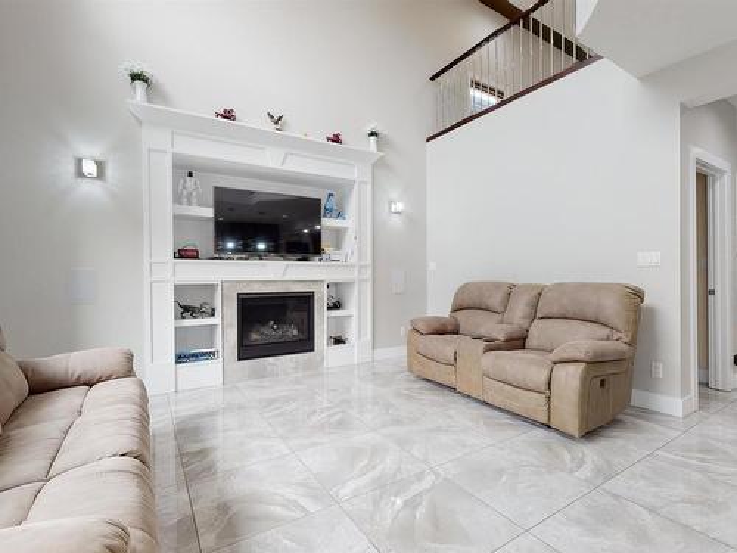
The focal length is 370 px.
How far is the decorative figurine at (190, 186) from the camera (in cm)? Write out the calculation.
Edges: (189, 170), (188, 206)
Actual size ~ 35.6 cm
Size in pixels = sqrt((189 - 188)**2 + (206 - 170)**2) = 36 px
Depth = focal length * actual size / size in pixels = 370 * 35.6 / 36 = 365.9 cm
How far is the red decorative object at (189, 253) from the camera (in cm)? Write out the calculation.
Edges: (175, 252), (199, 252)
Actual size ~ 22.6 cm
Size in pixels = 199 - 175 = 24 px
Depth = focal length * actual size / size in pixels = 370 * 22.6 / 24 = 348.4 cm
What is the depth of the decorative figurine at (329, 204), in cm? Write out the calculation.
Edges: (330, 191), (329, 218)
Actual size ~ 31.7 cm
Size in pixels = sqrt((330 - 329)**2 + (218 - 191)**2) = 27 px
Depth = focal length * actual size / size in pixels = 370 * 31.7 / 27 = 434.4 cm
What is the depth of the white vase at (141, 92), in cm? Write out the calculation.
Edges: (139, 79), (139, 103)
Actual size ~ 20.5 cm
Size in pixels = 103 - 79 = 24 px
Depth = focal length * actual size / size in pixels = 370 * 20.5 / 24 = 316.0 cm
